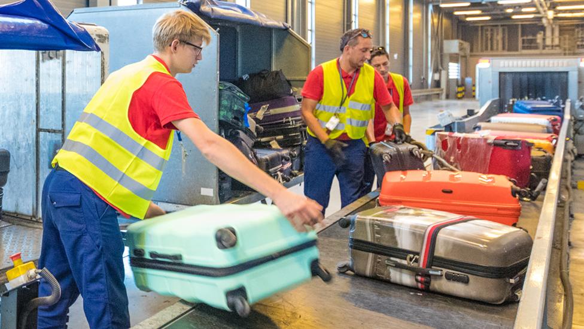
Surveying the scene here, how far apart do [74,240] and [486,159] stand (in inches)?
126

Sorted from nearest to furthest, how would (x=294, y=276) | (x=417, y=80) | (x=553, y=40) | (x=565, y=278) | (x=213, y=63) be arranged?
(x=294, y=276) → (x=565, y=278) → (x=213, y=63) → (x=417, y=80) → (x=553, y=40)

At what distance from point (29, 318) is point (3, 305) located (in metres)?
0.20

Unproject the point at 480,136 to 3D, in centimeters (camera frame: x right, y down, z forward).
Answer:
(141, -21, 445)

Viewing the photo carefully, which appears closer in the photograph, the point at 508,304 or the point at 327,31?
the point at 508,304

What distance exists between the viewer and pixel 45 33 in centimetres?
229

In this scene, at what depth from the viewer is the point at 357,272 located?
95.7 inches

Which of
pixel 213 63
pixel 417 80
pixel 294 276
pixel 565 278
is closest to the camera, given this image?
pixel 294 276

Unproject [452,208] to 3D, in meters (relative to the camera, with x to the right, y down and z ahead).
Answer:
(0.84, 0.23, 3.15)

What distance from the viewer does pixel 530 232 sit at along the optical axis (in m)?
3.31

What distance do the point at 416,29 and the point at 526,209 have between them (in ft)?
76.0

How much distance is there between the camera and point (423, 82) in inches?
1077

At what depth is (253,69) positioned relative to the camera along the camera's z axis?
6.36 metres

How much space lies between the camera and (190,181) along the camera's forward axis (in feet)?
13.9

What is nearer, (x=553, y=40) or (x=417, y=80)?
(x=417, y=80)

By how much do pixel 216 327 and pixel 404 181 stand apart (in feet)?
5.31

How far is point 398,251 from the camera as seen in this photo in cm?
230

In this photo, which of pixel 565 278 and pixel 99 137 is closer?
pixel 99 137

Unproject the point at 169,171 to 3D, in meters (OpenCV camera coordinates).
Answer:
(-0.87, 0.05, 4.27)

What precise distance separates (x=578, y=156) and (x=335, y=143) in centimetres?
767

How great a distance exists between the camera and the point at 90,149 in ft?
6.45

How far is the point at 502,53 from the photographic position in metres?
33.5

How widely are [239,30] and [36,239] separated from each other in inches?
142
